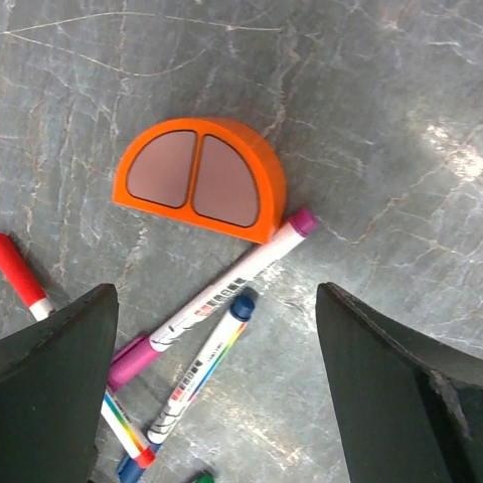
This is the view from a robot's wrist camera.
In image coordinates where x increases rightward, what sign, positive or negative, does the horizontal displacement from the red marker located at [18, 272] to the blue marker located at [199, 373] have?
positive
To push the pink marker located at [220, 293] away from the red marker located at [18, 272], should I put my hand on the left or right side of the pink marker located at [220, 293], as seen from the camera?
left
